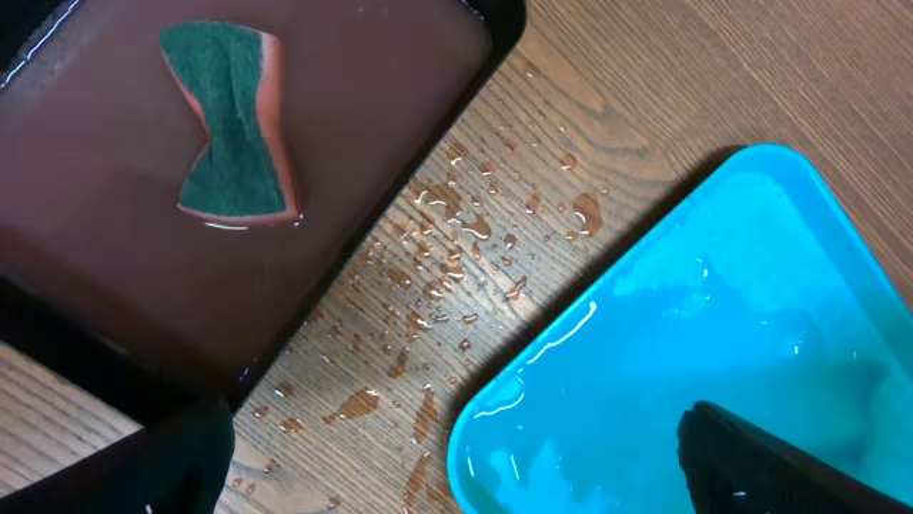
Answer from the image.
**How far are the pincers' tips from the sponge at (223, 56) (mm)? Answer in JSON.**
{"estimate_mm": 201}

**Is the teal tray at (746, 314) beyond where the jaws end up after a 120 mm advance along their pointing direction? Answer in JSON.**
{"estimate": true}

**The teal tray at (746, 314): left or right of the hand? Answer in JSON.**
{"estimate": "right"}

